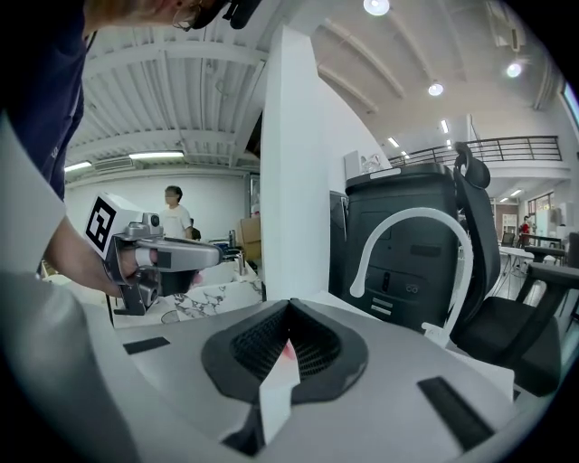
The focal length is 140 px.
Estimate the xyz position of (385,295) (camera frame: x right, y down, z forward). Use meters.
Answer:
(0.420, 0.271, 0.505)

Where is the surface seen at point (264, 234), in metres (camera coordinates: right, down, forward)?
(-0.124, 0.003, 0.639)

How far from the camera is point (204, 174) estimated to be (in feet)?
10.386

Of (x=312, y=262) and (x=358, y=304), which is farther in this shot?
(x=358, y=304)

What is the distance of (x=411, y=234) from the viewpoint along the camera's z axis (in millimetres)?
430

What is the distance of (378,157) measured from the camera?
0.551m

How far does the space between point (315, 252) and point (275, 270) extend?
0.178 meters

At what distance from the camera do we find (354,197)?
2.153ft

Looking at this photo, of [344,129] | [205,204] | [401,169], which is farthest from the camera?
[205,204]

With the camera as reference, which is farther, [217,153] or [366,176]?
[217,153]

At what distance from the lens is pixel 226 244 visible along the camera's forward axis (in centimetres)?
151.9

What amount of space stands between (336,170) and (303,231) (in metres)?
1.616

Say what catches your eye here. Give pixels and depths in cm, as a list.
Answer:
- pink towel (288, 352): 30.1 cm

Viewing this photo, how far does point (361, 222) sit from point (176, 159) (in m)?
4.409

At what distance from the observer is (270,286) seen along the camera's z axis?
0.618 m

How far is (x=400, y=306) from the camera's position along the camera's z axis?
44.7cm

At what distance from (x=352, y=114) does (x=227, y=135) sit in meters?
2.441

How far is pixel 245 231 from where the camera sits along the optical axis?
4.816 ft
